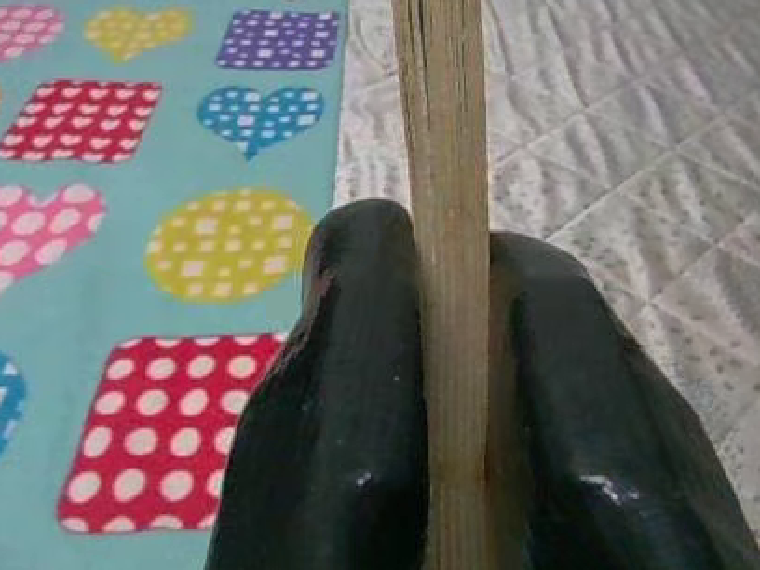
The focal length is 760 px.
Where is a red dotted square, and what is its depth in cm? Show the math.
Position in the image: (90, 122)
Opposite edges: (16, 119), (146, 123)
Span in the image = √((146 − 16)² + (123 − 119)²) = 130 px
Physical span ≈ 13.1 cm
Depth = focal length × physical span ÷ span in the image = 760 × 13.1 ÷ 130 = 76.6 cm
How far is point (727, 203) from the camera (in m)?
0.67
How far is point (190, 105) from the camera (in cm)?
78.4
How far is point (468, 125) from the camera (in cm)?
7.8
